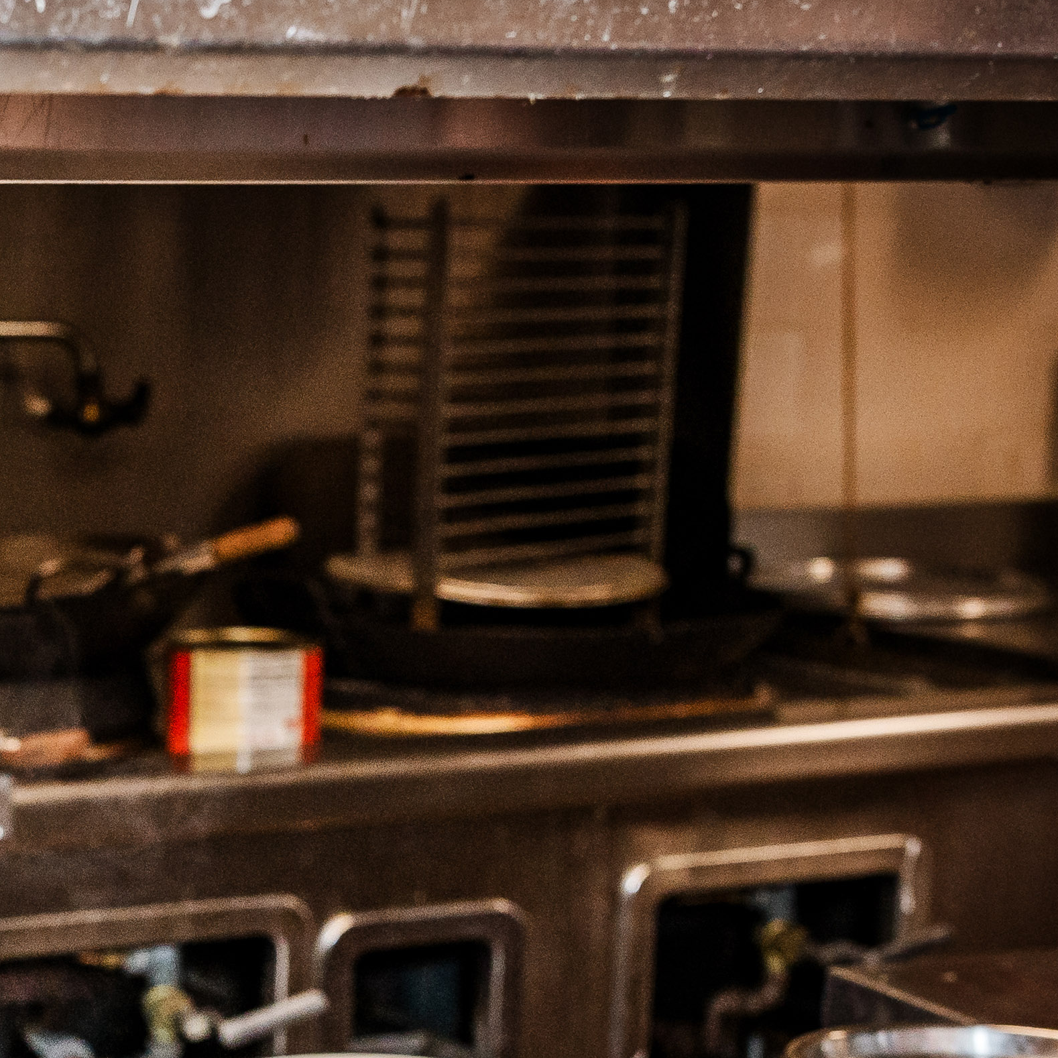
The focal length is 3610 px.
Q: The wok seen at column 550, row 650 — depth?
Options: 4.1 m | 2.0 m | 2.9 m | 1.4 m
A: 2.9 m
